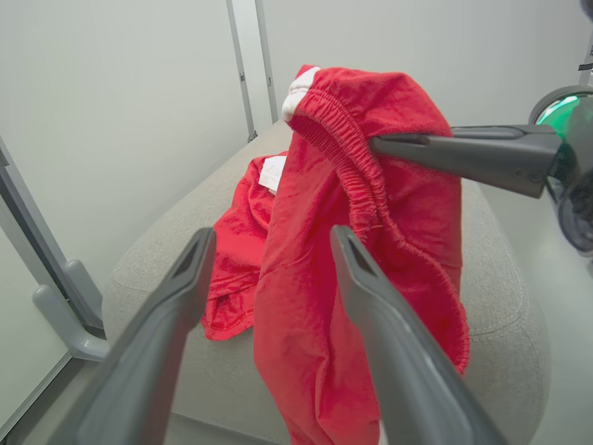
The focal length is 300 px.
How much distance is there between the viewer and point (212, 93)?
1111mm

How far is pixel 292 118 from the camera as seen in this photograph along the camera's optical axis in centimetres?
16.9

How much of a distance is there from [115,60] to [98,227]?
40.5cm

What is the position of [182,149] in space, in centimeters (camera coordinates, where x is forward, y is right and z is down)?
(96.6, -37.4, -24.1)

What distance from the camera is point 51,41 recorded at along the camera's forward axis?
54.2 cm

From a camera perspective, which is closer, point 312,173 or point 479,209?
point 312,173

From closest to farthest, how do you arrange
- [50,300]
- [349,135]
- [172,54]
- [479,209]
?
[349,135] < [479,209] < [50,300] < [172,54]

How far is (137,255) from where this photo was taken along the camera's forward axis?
42.5 cm

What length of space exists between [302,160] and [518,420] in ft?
1.017

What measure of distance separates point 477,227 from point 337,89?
30.3 centimetres

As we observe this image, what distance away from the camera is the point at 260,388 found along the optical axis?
13.43 inches

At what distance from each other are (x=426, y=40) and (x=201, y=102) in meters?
0.835

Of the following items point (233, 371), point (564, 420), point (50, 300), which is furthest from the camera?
point (50, 300)

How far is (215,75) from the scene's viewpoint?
3.700ft

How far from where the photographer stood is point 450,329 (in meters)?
0.167

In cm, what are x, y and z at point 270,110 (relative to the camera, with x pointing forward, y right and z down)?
(135.6, -11.9, -51.0)

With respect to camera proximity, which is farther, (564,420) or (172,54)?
(172,54)

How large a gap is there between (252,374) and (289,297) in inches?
7.77

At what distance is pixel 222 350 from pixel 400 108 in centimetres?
30.4

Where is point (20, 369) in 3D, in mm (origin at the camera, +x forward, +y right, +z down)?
(522, -512, 276)

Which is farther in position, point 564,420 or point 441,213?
point 564,420

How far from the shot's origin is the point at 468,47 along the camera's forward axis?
1.046 m

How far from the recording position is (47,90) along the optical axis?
54.5 cm
